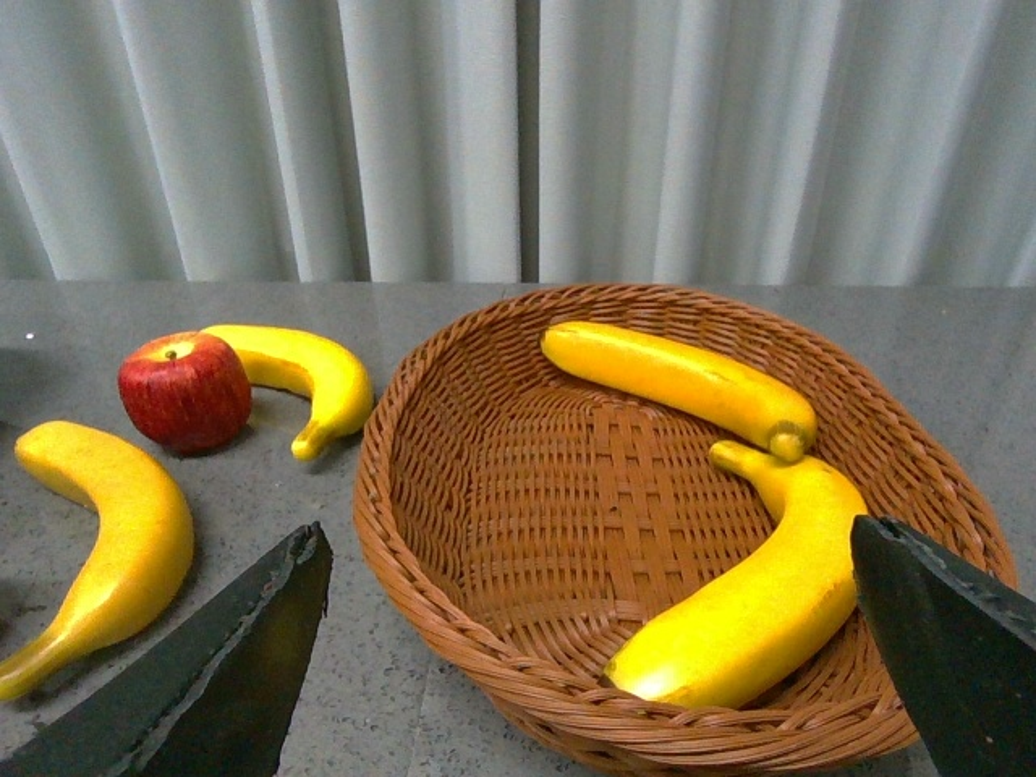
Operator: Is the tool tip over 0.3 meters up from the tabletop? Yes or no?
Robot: No
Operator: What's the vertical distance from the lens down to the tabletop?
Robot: The camera is at 0.23 meters.
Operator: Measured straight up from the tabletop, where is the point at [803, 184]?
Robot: Its height is 0.10 meters.
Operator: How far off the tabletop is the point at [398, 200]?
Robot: Its height is 0.08 meters.
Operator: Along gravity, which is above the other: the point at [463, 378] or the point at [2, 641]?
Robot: The point at [463, 378] is higher.
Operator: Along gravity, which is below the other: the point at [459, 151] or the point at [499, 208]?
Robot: The point at [499, 208] is lower.
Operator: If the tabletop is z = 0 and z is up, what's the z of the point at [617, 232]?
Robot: Its height is 0.04 meters.
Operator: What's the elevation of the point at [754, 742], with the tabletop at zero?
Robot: Its height is 0.07 meters.
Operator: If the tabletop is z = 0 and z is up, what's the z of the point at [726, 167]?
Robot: Its height is 0.11 meters.
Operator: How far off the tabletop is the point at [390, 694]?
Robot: It's 0.00 meters up.
